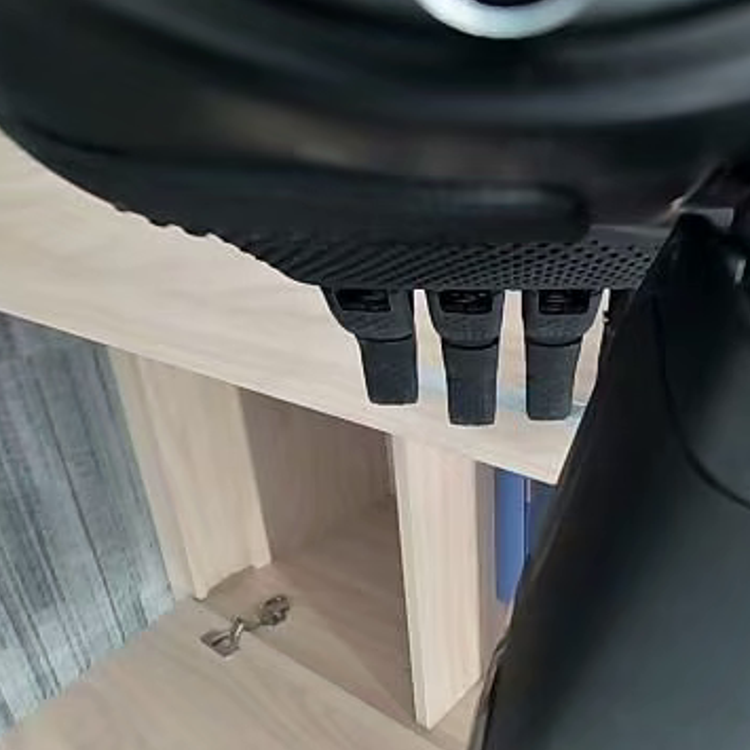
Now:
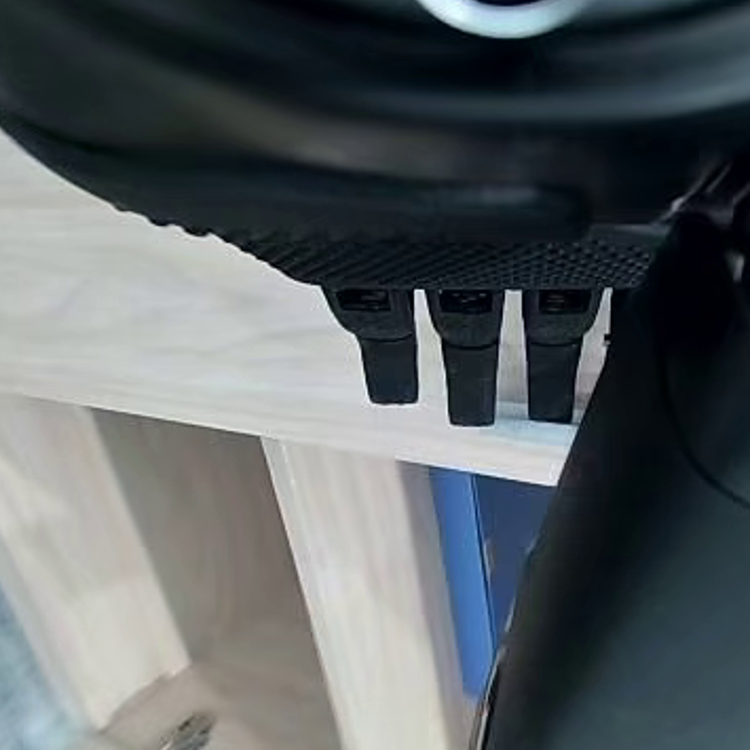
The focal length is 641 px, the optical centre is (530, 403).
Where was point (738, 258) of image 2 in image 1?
on the gripper
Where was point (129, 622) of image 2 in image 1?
[232, 520]
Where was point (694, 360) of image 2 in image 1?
on the gripper
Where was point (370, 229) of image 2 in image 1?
on the gripper
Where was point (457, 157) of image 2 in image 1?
on the gripper
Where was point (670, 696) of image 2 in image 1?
on the gripper
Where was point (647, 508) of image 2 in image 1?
on the gripper
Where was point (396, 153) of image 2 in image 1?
on the gripper
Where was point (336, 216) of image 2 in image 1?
on the gripper
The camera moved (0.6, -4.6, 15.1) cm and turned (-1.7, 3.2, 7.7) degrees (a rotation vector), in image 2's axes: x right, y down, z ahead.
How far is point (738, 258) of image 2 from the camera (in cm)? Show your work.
In image 1: it moves with the camera, so can't triangulate
Estimated depth ~ 5.8 cm
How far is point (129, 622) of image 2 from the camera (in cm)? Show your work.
In image 1: (232, 520)
Lens distortion: small
Without the rotation = (232, 520) rotated by (1.7, -3.2, -7.7) degrees = (207, 545)
Shift in x = 207 - 129 = 78 px
Pixels from centre = 207 - 530 = -323 px
Depth = (focal length * move right - pixels from centre * move ahead) / shift = (641 * 0.6 - (-323) * 15.1) / 78 = (384.6 - (-4877.3)) / 78 = 5261.9 / 78 = 67.5 cm
